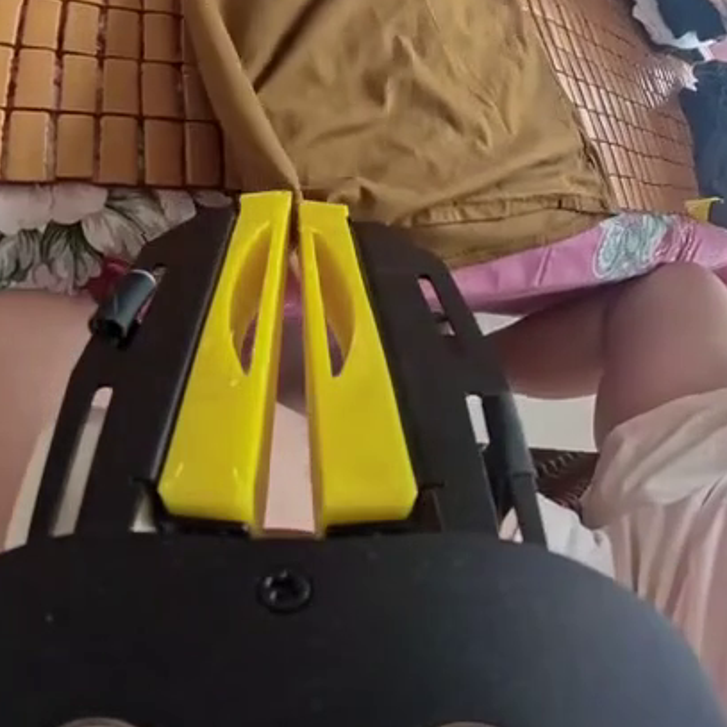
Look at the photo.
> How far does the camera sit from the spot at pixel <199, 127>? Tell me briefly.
Approximately 267 millimeters.
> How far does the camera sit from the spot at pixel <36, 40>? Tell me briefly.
Approximately 209 millimeters.
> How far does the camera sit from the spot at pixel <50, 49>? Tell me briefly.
Approximately 215 millimeters.
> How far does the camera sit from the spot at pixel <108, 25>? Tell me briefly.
Approximately 234 millimeters.
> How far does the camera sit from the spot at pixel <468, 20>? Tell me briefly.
Approximately 424 millimeters.
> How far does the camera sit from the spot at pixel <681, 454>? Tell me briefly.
Approximately 378 millimeters.
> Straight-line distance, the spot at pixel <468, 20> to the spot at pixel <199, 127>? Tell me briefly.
It's about 335 millimeters.
